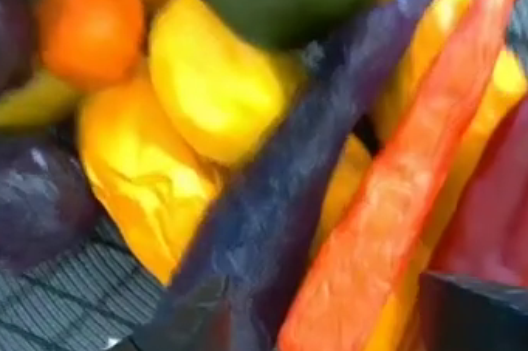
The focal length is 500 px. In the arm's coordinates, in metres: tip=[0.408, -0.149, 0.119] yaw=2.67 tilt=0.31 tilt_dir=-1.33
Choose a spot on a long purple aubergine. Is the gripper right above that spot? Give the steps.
Long purple aubergine: at (294, 160)
Going straight down, the gripper lands at: (344, 251)
Offset right in the picture ~ -0.014 m
Offset up in the picture ~ 0.028 m
Picture right, in the arm's axes = (cos(yaw), sin(yaw)) = (cos(2.67), sin(2.67)) = (-0.891, 0.454)
Picture up, in the arm's axes = (-sin(yaw), cos(yaw)) = (-0.454, -0.891)
Move = offset right * picture right + offset up * picture up = -0.014 * (-0.891, 0.454) + 0.028 * (-0.454, -0.891) = (0.000, -0.031) m
Goal = tip + move = (0.408, -0.149) + (0.000, -0.031) = (0.408, -0.180) m
Length of the move = sqrt(0.000**2 + (-0.031)**2) = 0.031 m
Lined up (within 0.02 m)? 0.031 >= 0.02, so no
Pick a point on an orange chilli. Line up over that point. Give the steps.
Orange chilli: at (397, 221)
Going straight down, the gripper lands at: (344, 251)
Offset right in the picture ~ 0.016 m
Offset up in the picture ~ 0.009 m
Picture right, in the arm's axes = (cos(yaw), sin(yaw)) = (cos(2.67), sin(2.67)) = (-0.891, 0.454)
Picture up, in the arm's axes = (-sin(yaw), cos(yaw)) = (-0.454, -0.891)
Move = offset right * picture right + offset up * picture up = 0.016 * (-0.891, 0.454) + 0.009 * (-0.454, -0.891) = (-0.018, -0.001) m
Goal = tip + move = (0.408, -0.149) + (-0.018, -0.001) = (0.390, -0.150) m
Length of the move = sqrt((-0.018)**2 + (-0.001)**2) = 0.018 m
Lined up to begin with (within 0.02 m)? 0.018 < 0.02, so yes
